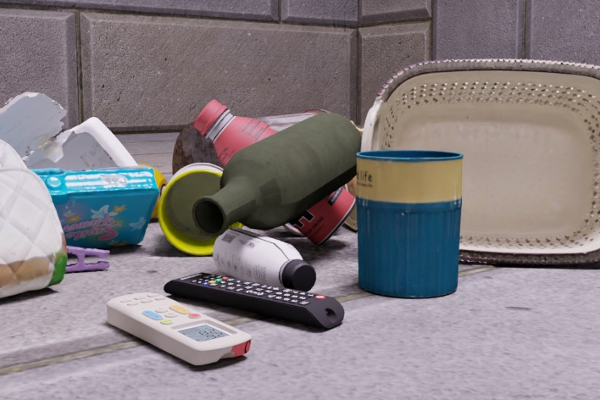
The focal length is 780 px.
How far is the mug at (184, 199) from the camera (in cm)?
77.8
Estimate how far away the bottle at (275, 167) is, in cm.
65.4
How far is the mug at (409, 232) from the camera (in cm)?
62.6
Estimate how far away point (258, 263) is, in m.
0.586
